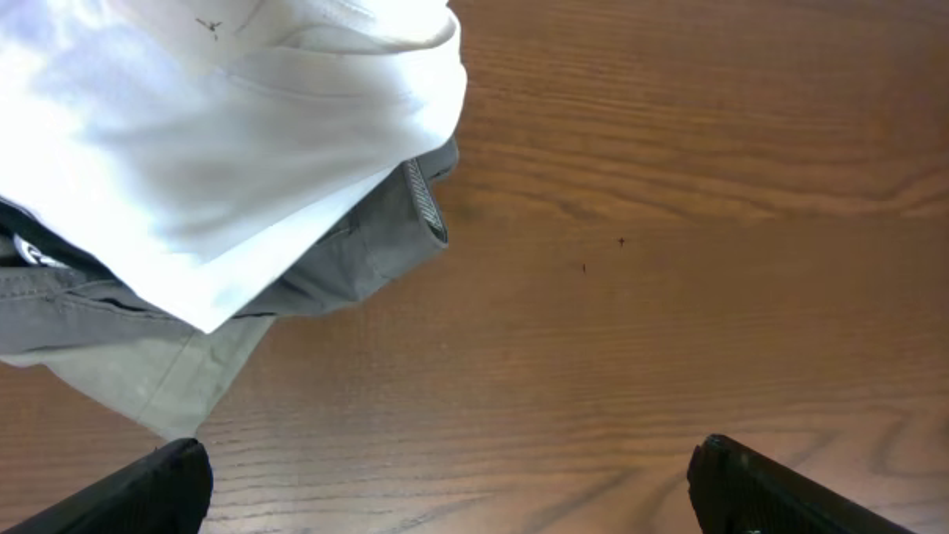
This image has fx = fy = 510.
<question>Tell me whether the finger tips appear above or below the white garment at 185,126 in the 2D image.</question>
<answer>below</answer>
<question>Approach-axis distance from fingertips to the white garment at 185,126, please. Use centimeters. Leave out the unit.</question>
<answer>12.3</answer>
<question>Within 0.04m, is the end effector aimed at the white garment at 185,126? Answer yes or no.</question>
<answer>no</answer>
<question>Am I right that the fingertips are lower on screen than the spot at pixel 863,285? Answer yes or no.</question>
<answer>yes</answer>
